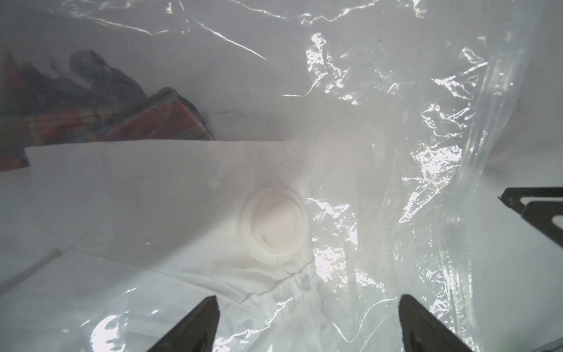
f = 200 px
Let me know the depth of pixel (176, 319). No need to be exact. Maybe 16cm.
Q: distance between pixel (207, 311) and pixel (407, 301)? No need to be exact. The distance is about 8cm.
what depth is pixel (433, 309) at
No need to be exact. Around 29cm.
Looking at this photo, what's the depth of pixel (407, 301)? No need to be exact. Depth: 8cm.
At what distance from the camera does pixel (396, 310) appear? No need to be exact. Somewhere near 26cm.
How far does pixel (506, 327) lie from the point of view of this shot? No need to be exact. About 33cm from the camera.
